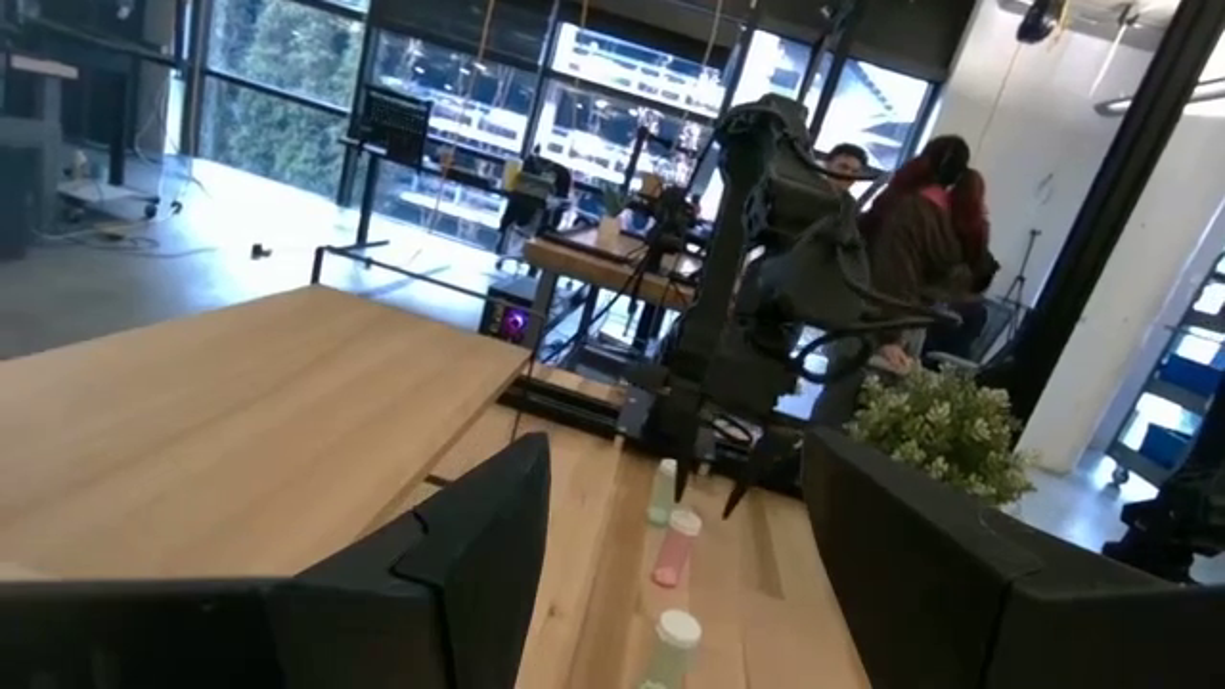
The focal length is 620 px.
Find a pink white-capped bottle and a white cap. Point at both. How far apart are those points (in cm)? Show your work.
Pink white-capped bottle: at (682, 523), depth ≈ 50.9 cm
White cap: at (678, 628), depth ≈ 38.2 cm
Gap in the image plane ≈ 3.4 cm
Depth gap = 50.9 − 38.2 = 12.7 cm
Distance = √(gap in the image plane² + depth gap²) = √(3.4² + 12.7²) = 13.1 cm
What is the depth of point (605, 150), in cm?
411.8
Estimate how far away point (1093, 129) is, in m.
4.154
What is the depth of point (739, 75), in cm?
395.9
